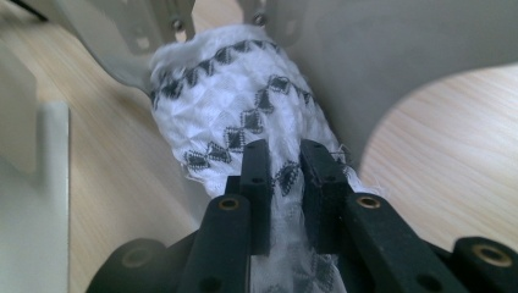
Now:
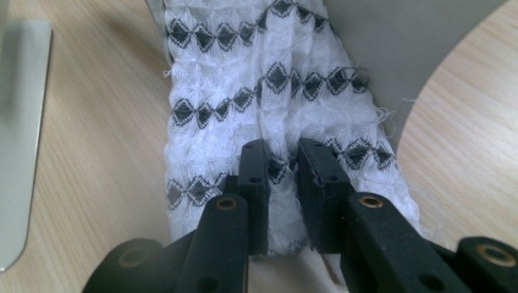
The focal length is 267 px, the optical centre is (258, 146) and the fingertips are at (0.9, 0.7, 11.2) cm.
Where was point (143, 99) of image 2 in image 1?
[151, 162]
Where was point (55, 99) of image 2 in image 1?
[78, 170]
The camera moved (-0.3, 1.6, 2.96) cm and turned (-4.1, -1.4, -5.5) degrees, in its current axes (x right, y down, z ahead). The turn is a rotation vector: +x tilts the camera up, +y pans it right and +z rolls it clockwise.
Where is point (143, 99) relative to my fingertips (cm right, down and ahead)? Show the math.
Same point in image 1: (151, 162)
Lens distortion: small
With the camera's turn undone = (151, 162) rotated by (4.1, 1.4, 5.5) degrees = (158, 133)
Parallax in y = 133 - 99 = 34 px
Pixels from centre = 133 - 146 = -13 px
Depth = (focal length * move down - pixels from centre * move ahead) / parallax = (267 * 1.6 - (-13) * 2.96) / 34 = (427.2 - (-38.48)) / 34 = 465.68 / 34 = 13.7 cm
Right of the camera = (x - centre x) * depth / focal length = (143 - 258) * 13.7 / 267 = -5.9 cm
Down from the camera = (y - centre y) * depth / focal length = (99 - 146) * 13.7 / 267 = -2.4 cm
Offset = (right, down, depth) - fingertips = (-5.9, -2.4, 13.7) - (0.9, 0.7, 11.2) = (-6.8, -3.1, 2.5) cm
Is that point where the fingertips would close? no
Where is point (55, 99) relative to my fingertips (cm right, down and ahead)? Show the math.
Same point in image 1: (78, 170)
Lens distortion: small
With the camera's turn undone = (78, 170) rotated by (4.1, 1.4, 5.5) degrees = (87, 134)
Parallax in y = 134 - 99 = 35 px
Pixels from centre = 134 - 146 = -12 px
Depth = (focal length * move down - pixels from centre * move ahead) / parallax = (267 * 1.6 - (-12) * 2.96) / 35 = (427.2 - (-35.52)) / 35 = 462.72 / 35 = 13.2 cm
Right of the camera ~ -10.2 cm
Down from the camera ~ -2.3 cm
Offset = (right, down, depth) - fingertips = (-10.2, -2.3, 13.2) - (0.9, 0.7, 11.2) = (-11.1, -3.0, 2.0) cm
Is that point where the fingertips would close? no
